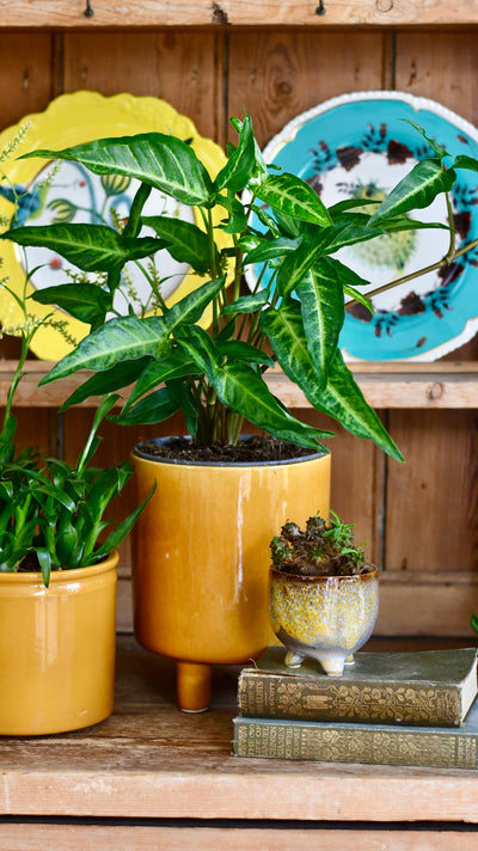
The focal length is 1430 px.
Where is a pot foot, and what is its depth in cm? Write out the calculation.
Location: (194, 686)
Opposite edges: (192, 662), (195, 711)
Apparent span = √((195 - 192)² + (711 - 662)²) = 49 px
True span ≈ 4.4 cm
Depth = focal length × true span / apparent span = 1430 × 4.4 / 49 = 128.4 cm
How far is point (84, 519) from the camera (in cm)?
126.7
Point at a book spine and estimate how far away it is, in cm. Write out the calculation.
Location: (348, 699)
Opposite edges: (238, 692), (460, 709)
Apparent span = √((460 - 238)² + (709 - 692)²) = 223 px
True span ≈ 18.5 cm
Depth = focal length × true span / apparent span = 1430 × 18.5 / 223 = 118.6 cm
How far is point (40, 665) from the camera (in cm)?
122.0
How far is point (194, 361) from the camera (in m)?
1.194
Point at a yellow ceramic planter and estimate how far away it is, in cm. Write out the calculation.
Location: (214, 557)
Opposite edges: (181, 705), (247, 466)
Apparent span = √((247 - 181)² + (705 - 466)²) = 248 px
True span ≈ 21.8 cm
Depth = focal length × true span / apparent span = 1430 × 21.8 / 248 = 125.7 cm
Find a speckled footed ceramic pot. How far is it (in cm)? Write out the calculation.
Location: (323, 614)
Opposite edges: (270, 618), (378, 611)
Apparent span = √((378 - 270)² + (618 - 611)²) = 108 px
True span ≈ 9.1 cm
Depth = focal length × true span / apparent span = 1430 × 9.1 / 108 = 120.5 cm
